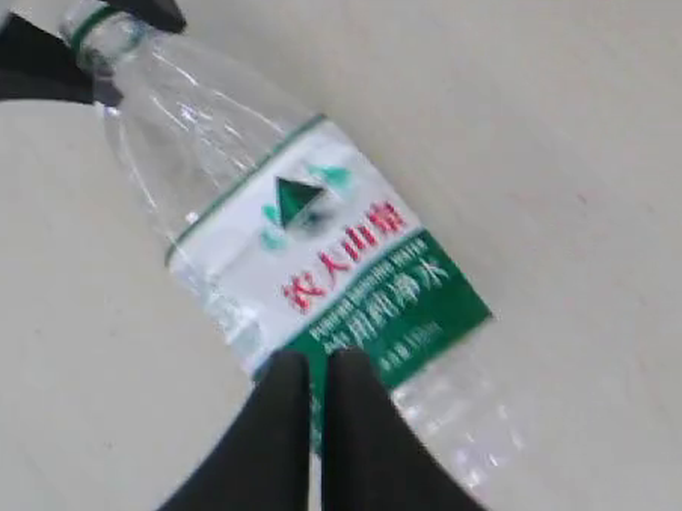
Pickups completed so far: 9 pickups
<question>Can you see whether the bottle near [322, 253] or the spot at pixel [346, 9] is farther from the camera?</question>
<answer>I'd go with the spot at pixel [346, 9].</answer>
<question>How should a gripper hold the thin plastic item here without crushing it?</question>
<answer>Grip it gently, with light force.</answer>
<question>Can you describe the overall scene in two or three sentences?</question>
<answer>A clear plastic bottle with a white and green label lies on its side on a plain, pale surface. Dark gripper parts show at the top left and bottom of the view. The picture is somewhat blurry.</answer>
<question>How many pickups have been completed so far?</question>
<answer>9 pickups</answer>
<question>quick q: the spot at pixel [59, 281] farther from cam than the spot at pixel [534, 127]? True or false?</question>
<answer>true</answer>
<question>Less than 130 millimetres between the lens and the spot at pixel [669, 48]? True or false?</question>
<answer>false</answer>
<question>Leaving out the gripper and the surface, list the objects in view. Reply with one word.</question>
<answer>Bottle</answer>
